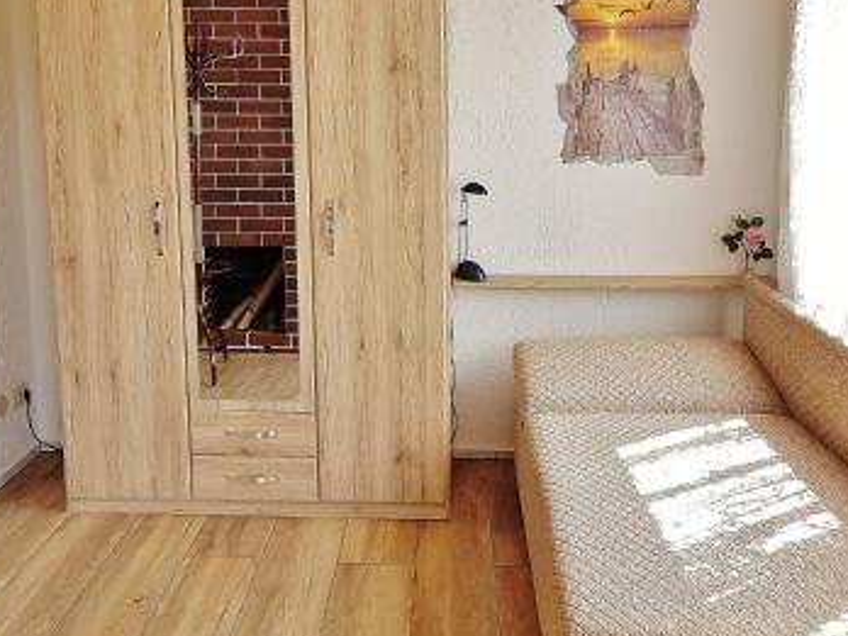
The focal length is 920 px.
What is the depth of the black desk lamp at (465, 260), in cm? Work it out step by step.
Edge pixels: (471, 180), (470, 283)
True size ~ 37.3 cm
Size in pixels = sqrt((471 - 470)**2 + (283 - 180)**2) = 103 px
Depth = focal length * true size / size in pixels = 920 * 37.3 / 103 = 333.2 cm
